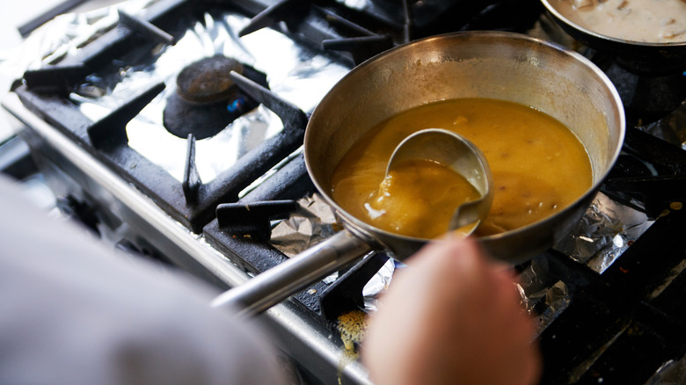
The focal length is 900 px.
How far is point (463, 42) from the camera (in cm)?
71.7
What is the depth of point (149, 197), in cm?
79.3
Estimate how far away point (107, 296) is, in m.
0.407
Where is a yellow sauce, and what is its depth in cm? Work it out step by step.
Location: (430, 190)
Edges: (332, 185), (587, 155)
Size in the image = sqrt((587 - 332)^2 + (185 - 155)^2) = 257 px
Actual size ≈ 19.3 cm
Depth = focal length * actual size / size in the image = 900 * 19.3 / 257 = 67.6 cm
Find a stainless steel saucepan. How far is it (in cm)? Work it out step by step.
Location: (429, 84)
Edges: (215, 302), (591, 63)
Size in the image = sqrt((591 - 215)^2 + (302 - 63)^2) = 446 px
Actual size ≈ 34.6 cm
Depth = focal length * actual size / size in the image = 900 * 34.6 / 446 = 69.8 cm
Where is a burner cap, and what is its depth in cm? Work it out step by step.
Location: (208, 98)
Edges: (166, 128), (251, 67)
Size in the image = sqrt((251 - 166)^2 + (128 - 67)^2) = 105 px
Actual size ≈ 10.0 cm
Depth = focal length * actual size / size in the image = 900 * 10.0 / 105 = 85.7 cm
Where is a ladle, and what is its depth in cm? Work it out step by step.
Location: (455, 161)
Edges: (414, 133), (490, 207)
Size in the image = sqrt((490 - 414)^2 + (207 - 133)^2) = 106 px
Actual size ≈ 7.7 cm
Depth = focal length * actual size / size in the image = 900 * 7.7 / 106 = 65.4 cm
